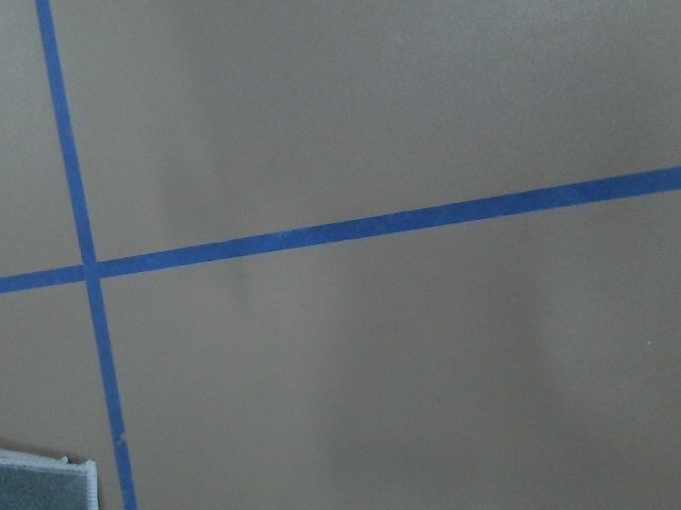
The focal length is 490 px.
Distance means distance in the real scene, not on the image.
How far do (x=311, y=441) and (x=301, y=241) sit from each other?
4.33 inches

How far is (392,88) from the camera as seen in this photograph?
0.823ft

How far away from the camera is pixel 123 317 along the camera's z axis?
0.955ft

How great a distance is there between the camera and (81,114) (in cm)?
29.0

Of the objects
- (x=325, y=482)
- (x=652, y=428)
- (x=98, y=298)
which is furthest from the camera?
(x=98, y=298)

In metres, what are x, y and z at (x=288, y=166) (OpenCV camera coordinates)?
(-0.027, -0.047, 0.265)

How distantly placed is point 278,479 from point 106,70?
254mm

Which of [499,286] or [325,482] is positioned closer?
[499,286]

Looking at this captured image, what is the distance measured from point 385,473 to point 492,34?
23.1 centimetres

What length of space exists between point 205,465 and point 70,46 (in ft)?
0.85

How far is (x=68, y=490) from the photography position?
303 millimetres

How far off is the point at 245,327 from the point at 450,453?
0.13 m

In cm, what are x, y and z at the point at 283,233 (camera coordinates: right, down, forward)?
(-3.0, -1.1, 26.7)

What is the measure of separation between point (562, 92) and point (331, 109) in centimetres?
11.3

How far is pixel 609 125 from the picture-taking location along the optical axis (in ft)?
0.75

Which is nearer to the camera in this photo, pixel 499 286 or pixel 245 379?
pixel 499 286

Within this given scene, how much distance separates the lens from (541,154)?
237 mm

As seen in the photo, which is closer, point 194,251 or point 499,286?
point 499,286

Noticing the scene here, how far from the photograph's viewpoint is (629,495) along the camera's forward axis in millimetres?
237

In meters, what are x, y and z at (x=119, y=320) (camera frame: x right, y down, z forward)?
(-0.130, 0.039, 0.292)

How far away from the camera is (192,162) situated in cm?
27.7

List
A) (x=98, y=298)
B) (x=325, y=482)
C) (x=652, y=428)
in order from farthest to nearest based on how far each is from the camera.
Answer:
1. (x=98, y=298)
2. (x=325, y=482)
3. (x=652, y=428)

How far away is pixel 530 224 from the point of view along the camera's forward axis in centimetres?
24.0
